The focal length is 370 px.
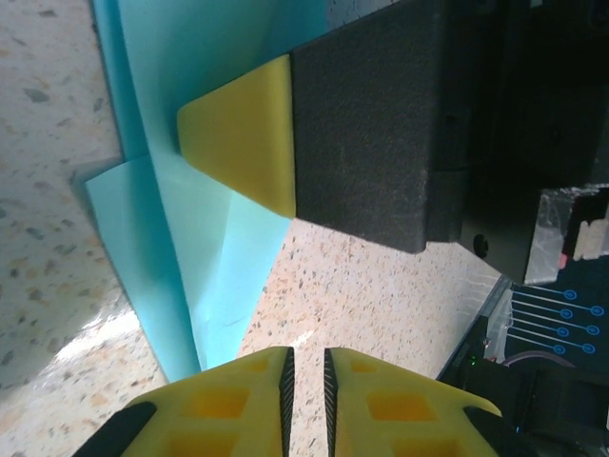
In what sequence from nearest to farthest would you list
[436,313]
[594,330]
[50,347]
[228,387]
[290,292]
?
1. [228,387]
2. [50,347]
3. [290,292]
4. [436,313]
5. [594,330]

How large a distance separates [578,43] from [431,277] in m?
0.258

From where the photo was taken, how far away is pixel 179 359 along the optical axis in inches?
4.80

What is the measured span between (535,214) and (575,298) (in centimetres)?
65.7

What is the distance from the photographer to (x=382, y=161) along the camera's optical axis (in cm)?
8.1

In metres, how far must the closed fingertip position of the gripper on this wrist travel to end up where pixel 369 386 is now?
0.027

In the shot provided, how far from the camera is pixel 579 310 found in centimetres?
59.4

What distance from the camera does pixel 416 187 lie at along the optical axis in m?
0.083

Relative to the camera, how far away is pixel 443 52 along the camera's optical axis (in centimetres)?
7.3

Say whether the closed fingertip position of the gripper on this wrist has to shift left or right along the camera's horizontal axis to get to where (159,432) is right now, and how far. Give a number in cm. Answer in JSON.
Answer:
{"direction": "left", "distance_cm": 2.3}

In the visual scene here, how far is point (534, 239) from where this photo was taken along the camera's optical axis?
81 millimetres

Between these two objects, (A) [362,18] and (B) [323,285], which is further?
(B) [323,285]

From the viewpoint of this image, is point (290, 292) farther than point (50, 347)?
Yes

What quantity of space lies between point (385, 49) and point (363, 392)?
0.216 feet

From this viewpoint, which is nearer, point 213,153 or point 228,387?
point 228,387

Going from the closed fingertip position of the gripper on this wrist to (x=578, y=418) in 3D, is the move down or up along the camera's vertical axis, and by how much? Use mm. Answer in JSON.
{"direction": "down", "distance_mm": 135}

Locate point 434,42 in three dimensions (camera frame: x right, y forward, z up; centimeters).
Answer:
(2.5, 7.2, 3.6)

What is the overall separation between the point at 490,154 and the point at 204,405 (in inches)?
3.43

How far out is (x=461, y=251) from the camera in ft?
1.214

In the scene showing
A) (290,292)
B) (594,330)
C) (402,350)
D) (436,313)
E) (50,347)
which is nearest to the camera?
(50,347)

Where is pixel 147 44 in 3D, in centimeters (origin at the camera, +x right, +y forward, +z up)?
(-4.2, 9.8, 4.9)

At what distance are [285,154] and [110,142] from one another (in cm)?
4.8

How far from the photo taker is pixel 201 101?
91 millimetres

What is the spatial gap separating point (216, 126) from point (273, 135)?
19 millimetres

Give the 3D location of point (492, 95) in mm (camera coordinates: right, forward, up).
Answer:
(44, 87, 31)

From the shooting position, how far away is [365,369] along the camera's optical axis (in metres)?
0.076

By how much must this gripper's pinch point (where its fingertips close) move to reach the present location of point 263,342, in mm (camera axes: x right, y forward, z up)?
(-19, 62, -13)
